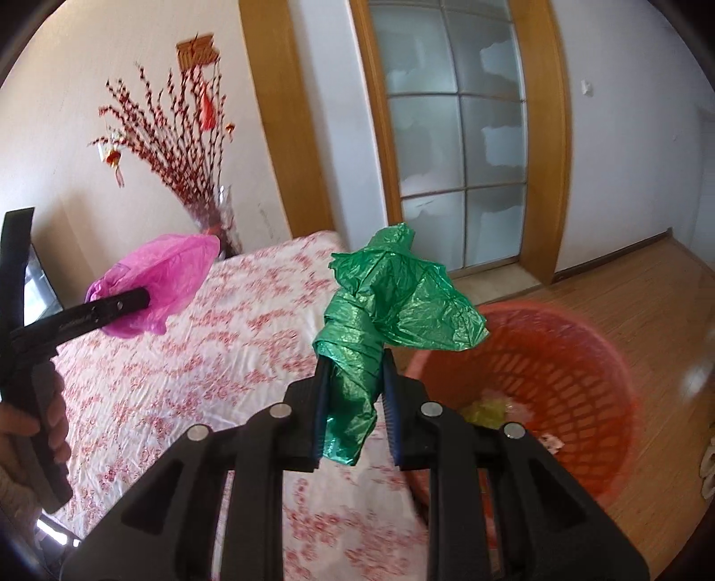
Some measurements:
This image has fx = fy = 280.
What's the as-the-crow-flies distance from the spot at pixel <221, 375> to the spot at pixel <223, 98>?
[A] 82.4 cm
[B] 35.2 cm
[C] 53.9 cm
[A]
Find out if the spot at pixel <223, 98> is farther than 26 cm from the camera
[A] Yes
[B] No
[A]
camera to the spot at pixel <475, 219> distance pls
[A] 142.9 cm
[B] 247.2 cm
[A]
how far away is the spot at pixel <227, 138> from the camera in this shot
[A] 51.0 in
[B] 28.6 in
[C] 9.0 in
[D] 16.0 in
[B]
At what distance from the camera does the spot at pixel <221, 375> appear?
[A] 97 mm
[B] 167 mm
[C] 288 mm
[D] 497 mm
[C]
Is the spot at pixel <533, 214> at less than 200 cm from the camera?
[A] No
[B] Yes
[B]
